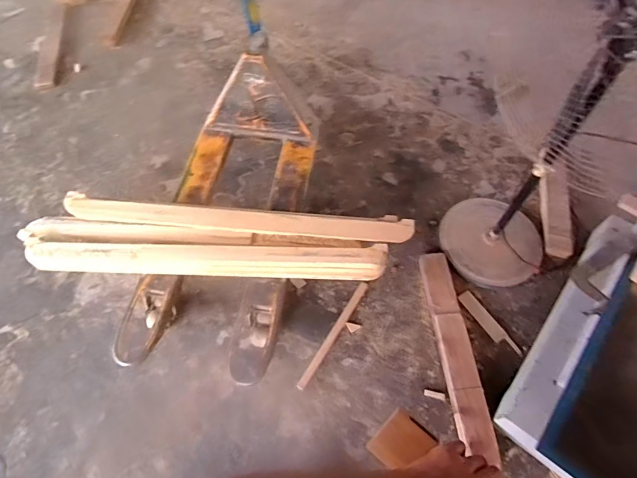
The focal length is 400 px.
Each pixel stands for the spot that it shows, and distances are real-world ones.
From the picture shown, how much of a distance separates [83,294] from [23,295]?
0.841ft

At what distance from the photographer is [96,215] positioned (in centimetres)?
155.9

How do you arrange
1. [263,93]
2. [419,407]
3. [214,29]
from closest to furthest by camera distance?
1. [419,407]
2. [263,93]
3. [214,29]

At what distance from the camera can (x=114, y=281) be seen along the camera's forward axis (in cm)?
173.9

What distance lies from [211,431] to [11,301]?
103.3 cm

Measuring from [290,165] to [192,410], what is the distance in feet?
3.489

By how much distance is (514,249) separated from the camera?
5.442 feet

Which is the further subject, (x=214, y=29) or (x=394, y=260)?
(x=214, y=29)

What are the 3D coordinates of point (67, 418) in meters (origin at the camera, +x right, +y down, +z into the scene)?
(-0.940, 0.672, 1.491)

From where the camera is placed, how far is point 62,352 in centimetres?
158.4

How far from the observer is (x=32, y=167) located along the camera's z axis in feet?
6.728

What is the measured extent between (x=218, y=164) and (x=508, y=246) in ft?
4.200

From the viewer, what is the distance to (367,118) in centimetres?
214.2

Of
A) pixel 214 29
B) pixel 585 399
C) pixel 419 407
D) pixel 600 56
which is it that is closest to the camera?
pixel 585 399

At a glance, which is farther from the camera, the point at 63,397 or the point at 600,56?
the point at 63,397

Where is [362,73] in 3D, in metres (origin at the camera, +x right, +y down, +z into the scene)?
(0.250, -0.946, 2.283)

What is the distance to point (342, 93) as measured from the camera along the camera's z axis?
7.591 ft

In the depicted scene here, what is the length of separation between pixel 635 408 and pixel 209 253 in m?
1.339

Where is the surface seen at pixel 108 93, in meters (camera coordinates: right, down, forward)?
(-1.238, -0.859, 2.346)

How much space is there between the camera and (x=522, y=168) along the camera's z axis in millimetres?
2012

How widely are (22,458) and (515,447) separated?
1.744 m

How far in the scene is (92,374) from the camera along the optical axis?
155.0 centimetres

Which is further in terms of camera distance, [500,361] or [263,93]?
[263,93]
